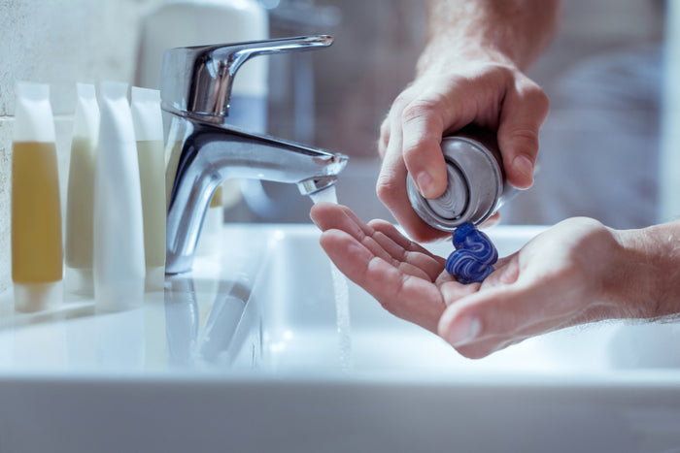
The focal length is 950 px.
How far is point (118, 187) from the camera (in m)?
0.514
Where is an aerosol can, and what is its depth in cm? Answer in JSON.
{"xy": [465, 181], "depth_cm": 55.2}
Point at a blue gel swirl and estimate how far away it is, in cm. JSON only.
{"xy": [471, 255], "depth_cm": 53.7}
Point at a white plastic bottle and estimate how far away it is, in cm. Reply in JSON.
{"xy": [117, 206], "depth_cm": 51.2}
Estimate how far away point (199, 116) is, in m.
0.592
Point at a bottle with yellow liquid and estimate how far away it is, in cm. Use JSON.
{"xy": [35, 204], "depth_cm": 49.9}
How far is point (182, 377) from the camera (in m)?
0.409
